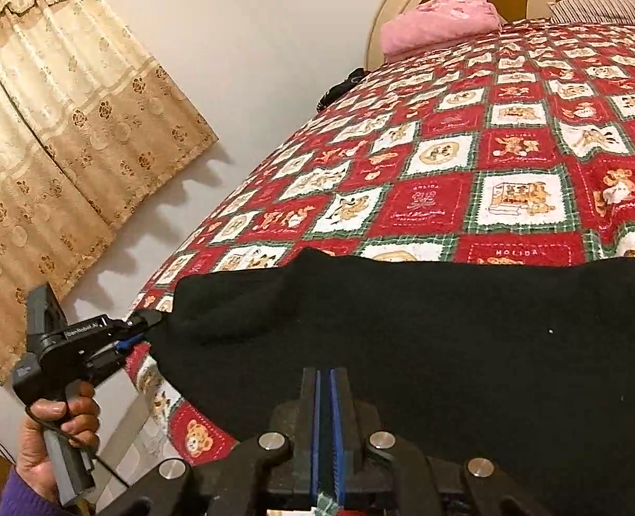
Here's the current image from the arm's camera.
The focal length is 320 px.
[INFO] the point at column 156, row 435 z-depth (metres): 1.17
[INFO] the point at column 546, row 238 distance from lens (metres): 0.18
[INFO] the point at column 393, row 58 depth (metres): 1.25
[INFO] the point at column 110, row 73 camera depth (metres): 1.09
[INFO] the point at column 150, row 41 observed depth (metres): 1.27
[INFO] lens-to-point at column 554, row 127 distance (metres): 0.26
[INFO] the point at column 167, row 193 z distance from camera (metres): 1.42
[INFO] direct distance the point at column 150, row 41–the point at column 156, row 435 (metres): 1.99
